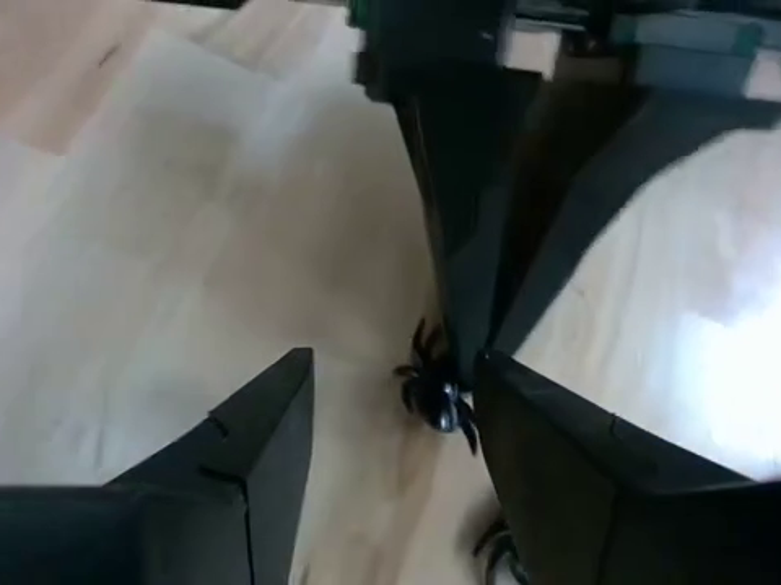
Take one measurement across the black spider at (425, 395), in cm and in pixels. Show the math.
Real size ≈ 1.4 cm
Edge pixels: (406, 404), (460, 381)
Size in pixels = √((460 − 406)² + (404 − 381)²) = 59 px
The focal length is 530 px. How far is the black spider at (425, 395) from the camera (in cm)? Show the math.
Distance from the camera = focal length × real size ÷ size in pixels = 530 × 1.4 ÷ 59 = 12.6 cm
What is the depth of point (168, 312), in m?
0.119
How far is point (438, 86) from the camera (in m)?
0.089
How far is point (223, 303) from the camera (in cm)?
12.3
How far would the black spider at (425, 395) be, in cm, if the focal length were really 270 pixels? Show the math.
Distance from the camera = focal length × real size ÷ size in pixels = 270 × 1.4 ÷ 59 = 6.4 cm
